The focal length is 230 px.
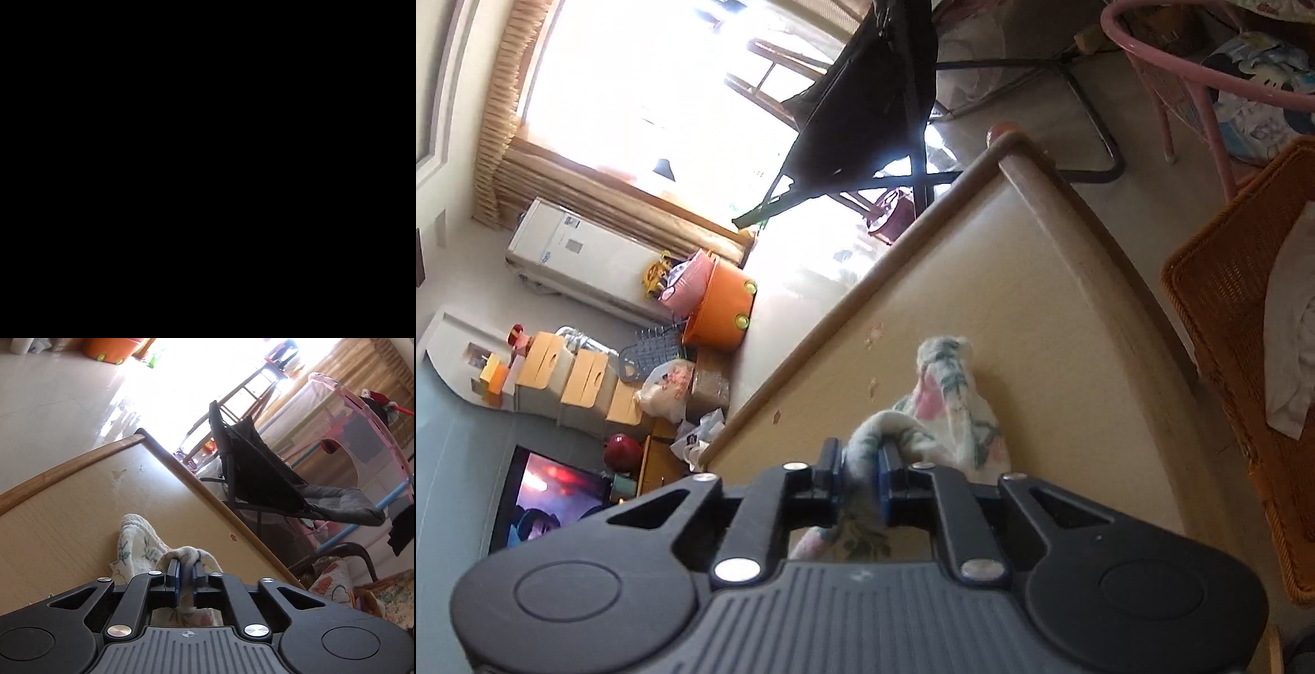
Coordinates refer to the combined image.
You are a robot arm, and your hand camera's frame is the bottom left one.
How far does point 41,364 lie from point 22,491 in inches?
61.10

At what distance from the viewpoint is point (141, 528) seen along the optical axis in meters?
0.200

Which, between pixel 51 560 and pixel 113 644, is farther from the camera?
pixel 51 560

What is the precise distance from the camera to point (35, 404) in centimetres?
80.7

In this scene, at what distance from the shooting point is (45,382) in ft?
3.095

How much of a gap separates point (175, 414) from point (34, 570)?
1.983m

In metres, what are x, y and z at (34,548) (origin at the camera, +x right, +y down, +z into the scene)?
(-0.131, 0.033, 0.139)

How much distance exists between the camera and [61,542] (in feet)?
0.527

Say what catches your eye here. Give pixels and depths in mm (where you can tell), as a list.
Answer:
- black folding chair [257, 467]: 835 mm
- pale wooden table [37, 529]: 149 mm
- white floral cloth [142, 544]

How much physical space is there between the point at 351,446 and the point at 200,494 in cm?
123.6

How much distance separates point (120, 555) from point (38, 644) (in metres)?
0.129

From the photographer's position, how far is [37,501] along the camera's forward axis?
16.3 cm

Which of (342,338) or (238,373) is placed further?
(238,373)

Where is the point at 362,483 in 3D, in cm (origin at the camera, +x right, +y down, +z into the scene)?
(94.7, -13.4, 116.7)

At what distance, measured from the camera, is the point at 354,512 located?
2.433 ft

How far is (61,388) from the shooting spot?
1019 millimetres

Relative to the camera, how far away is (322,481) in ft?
7.332

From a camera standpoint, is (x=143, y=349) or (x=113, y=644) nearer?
(x=113, y=644)
